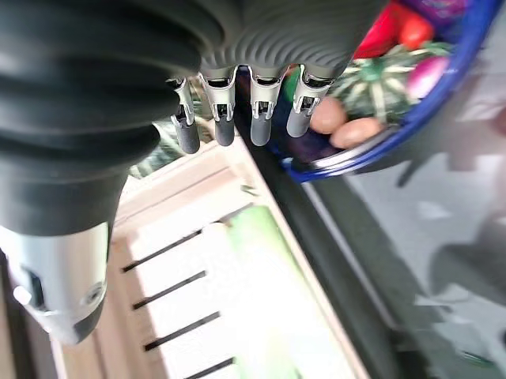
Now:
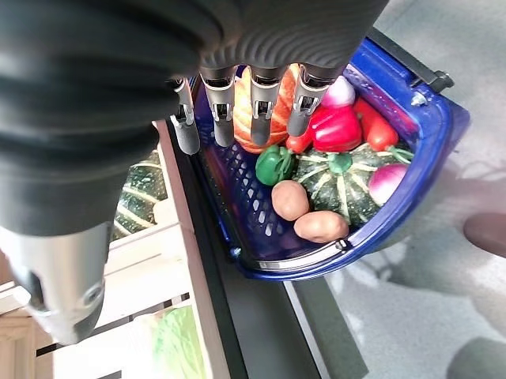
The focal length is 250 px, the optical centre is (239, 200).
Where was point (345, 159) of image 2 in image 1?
[377, 65]
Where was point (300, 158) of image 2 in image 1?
hidden
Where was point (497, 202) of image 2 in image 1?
out of view
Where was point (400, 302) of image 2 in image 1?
[428, 203]
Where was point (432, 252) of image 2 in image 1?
[461, 151]
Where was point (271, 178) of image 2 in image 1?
hidden
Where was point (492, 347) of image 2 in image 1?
out of view
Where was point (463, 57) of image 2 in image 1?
out of view
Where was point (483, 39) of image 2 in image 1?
out of view
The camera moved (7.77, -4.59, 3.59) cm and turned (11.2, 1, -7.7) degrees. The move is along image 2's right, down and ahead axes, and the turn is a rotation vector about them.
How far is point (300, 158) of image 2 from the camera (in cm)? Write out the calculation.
In image 1: hidden, so can't triangulate
Estimated depth ≈ 53.1 cm
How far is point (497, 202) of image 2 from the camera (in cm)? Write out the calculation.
In image 1: out of view, so can't triangulate
Estimated depth ≈ 50.5 cm
